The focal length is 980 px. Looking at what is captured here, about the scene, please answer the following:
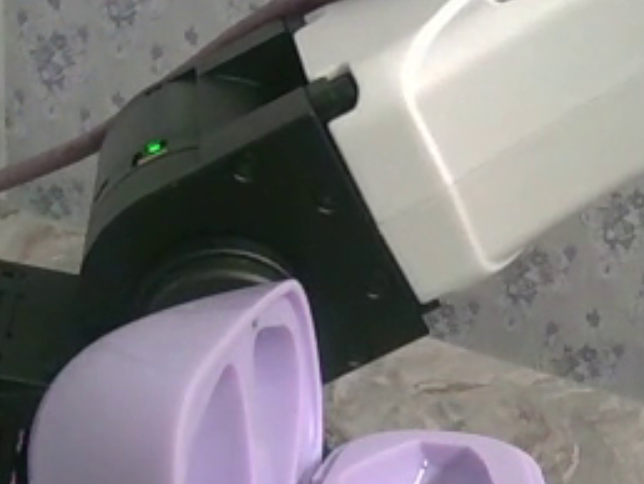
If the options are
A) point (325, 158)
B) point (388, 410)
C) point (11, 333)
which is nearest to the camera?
point (325, 158)

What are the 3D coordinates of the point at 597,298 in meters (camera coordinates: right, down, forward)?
(0.208, 0.042, 0.727)

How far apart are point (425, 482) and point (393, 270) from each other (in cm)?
11.4

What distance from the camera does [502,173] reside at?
20.3 cm

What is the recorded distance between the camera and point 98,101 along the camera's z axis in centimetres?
81.7

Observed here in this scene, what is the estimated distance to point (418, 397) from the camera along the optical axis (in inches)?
24.69

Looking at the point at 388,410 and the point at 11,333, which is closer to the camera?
the point at 11,333

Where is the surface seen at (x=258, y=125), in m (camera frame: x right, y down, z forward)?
(-0.012, -0.022, 0.195)

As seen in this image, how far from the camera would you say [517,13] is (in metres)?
0.20

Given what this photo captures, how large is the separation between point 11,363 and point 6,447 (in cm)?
2.3

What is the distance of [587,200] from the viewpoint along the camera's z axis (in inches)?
8.28

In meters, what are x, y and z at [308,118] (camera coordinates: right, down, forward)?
(-0.002, -0.023, 0.189)

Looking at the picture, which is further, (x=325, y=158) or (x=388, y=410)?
(x=388, y=410)

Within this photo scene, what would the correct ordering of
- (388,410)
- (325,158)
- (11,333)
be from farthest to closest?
1. (388,410)
2. (11,333)
3. (325,158)

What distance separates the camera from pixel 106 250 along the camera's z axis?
0.20 meters

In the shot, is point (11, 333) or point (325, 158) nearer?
point (325, 158)

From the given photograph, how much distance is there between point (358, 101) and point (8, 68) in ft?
2.30

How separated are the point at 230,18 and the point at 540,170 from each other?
0.58 metres

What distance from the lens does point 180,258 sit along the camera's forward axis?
7.66 inches

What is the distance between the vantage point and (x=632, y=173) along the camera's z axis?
0.690 feet

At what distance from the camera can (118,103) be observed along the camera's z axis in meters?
0.81

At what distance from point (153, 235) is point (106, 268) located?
0.039 ft

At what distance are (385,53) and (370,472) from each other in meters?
0.12
